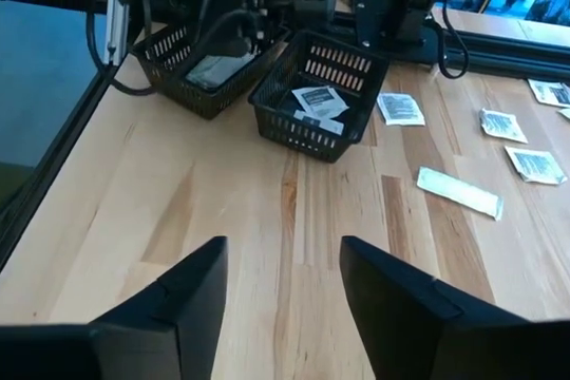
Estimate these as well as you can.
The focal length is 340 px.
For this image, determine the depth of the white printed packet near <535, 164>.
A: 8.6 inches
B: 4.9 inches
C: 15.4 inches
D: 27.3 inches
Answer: C
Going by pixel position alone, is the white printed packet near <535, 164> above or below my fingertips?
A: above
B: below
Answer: A
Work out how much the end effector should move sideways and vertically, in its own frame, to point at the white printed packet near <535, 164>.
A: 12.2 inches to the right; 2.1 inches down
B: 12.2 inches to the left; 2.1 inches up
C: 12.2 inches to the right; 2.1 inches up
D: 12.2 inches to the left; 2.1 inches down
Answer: A
